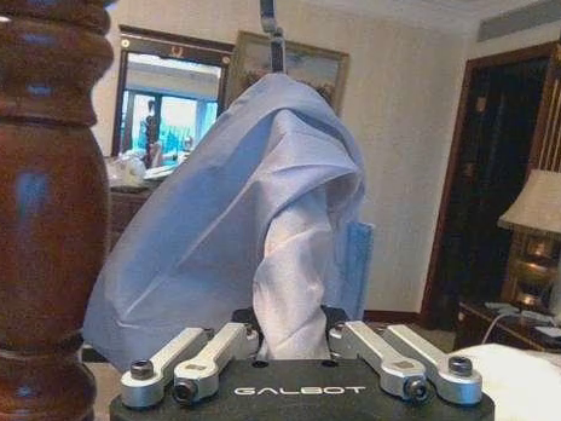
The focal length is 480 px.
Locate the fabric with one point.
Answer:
(290, 326)

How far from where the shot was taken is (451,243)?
376.8 cm

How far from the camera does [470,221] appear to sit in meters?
3.721

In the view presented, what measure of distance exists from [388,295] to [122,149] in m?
2.337

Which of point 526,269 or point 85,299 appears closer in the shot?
point 85,299

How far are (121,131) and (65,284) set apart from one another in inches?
119.71

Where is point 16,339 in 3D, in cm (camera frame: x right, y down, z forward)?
(-15.1, 7.4, 26.5)

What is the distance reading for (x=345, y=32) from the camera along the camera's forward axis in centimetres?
345.9

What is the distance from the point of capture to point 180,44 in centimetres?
312.8

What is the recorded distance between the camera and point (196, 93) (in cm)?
321.3

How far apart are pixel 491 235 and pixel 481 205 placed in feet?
0.791

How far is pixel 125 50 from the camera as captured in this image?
9.965ft

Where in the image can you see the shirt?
[235,241]

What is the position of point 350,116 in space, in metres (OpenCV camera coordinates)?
(0.509, -0.692, 3.552)

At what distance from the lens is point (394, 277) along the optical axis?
3.879 metres

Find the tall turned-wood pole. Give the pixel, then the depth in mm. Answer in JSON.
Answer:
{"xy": [34, 217], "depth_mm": 250}

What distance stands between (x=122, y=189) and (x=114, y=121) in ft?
1.809

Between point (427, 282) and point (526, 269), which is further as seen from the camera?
point (427, 282)

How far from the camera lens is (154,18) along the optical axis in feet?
10.185
